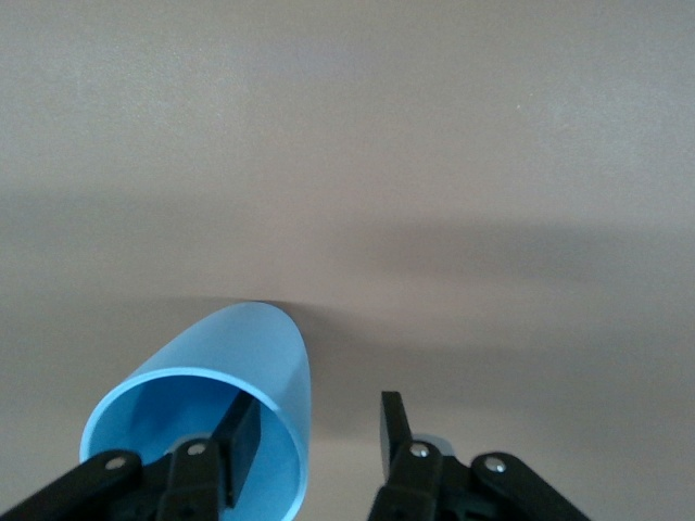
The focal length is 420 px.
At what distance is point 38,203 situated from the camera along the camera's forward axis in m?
0.231

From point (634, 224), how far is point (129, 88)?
0.276m

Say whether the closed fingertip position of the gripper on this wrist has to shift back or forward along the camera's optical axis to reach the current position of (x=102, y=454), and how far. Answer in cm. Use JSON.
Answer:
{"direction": "back", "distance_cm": 5.4}

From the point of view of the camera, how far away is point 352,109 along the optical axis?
21.5cm

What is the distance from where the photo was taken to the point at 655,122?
0.212 meters

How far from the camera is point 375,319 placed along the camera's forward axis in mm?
242

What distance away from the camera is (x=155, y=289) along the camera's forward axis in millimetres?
241

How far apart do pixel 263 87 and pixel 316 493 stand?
24.9 cm

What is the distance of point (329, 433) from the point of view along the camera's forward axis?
10.31 inches

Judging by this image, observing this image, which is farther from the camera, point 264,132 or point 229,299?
point 229,299

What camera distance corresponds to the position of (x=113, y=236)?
23.4 centimetres

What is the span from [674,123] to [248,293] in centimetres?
24.3

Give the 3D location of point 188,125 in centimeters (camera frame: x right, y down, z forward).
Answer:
(-8.5, -7.2, 21.8)

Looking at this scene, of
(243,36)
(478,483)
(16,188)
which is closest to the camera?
(478,483)

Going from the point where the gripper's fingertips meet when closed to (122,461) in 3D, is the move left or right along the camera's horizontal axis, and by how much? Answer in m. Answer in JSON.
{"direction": "left", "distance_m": 0.048}

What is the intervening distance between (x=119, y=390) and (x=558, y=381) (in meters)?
0.231

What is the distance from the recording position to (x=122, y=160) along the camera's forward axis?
22.4 cm

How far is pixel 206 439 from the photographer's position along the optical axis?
0.394 feet

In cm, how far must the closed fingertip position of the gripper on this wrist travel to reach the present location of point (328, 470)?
12.9

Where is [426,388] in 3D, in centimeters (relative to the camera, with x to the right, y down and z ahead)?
(4.6, 7.6, 25.2)

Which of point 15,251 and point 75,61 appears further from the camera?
point 15,251

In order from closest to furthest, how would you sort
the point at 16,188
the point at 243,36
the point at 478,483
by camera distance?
the point at 478,483 → the point at 243,36 → the point at 16,188

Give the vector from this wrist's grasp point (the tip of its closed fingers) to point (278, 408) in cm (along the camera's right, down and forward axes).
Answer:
(-1.3, -1.1, -2.4)

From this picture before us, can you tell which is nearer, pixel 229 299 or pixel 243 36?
pixel 243 36

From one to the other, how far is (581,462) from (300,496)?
20.4 cm

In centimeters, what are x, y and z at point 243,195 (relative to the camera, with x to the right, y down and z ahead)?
(-5.7, -3.6, 22.7)

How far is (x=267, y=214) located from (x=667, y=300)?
22.9 centimetres
